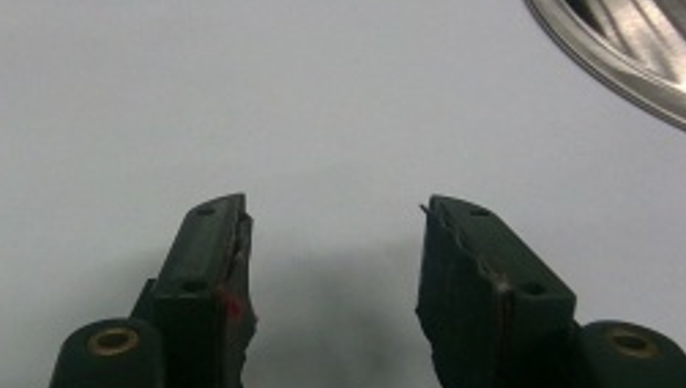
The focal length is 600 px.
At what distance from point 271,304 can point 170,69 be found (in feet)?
0.25

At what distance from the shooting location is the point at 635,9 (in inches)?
7.32

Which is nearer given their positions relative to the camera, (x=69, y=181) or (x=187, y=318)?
(x=187, y=318)

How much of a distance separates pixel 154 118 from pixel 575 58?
0.12m

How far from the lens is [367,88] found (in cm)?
16.2

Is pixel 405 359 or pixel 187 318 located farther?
pixel 405 359

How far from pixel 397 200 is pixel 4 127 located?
0.320 feet

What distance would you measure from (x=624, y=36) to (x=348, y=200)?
9.9 centimetres

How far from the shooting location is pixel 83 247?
0.402ft

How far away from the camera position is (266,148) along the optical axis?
0.14m

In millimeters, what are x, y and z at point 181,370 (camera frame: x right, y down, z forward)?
(-19, 21, 69)

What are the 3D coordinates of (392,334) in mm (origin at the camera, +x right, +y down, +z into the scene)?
(10, 28, 120)

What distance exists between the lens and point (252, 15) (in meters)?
0.17

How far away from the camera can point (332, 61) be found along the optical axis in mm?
167

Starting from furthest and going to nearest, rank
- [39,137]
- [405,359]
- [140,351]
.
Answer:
1. [39,137]
2. [405,359]
3. [140,351]

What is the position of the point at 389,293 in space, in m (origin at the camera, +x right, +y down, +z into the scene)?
(0.009, 0.021, 0.125)

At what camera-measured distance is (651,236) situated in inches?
5.61

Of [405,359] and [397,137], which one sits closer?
[405,359]

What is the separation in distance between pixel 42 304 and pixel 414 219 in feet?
0.27

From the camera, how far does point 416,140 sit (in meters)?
0.15

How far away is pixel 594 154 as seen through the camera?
15.6cm

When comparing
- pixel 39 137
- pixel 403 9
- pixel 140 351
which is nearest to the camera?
pixel 140 351
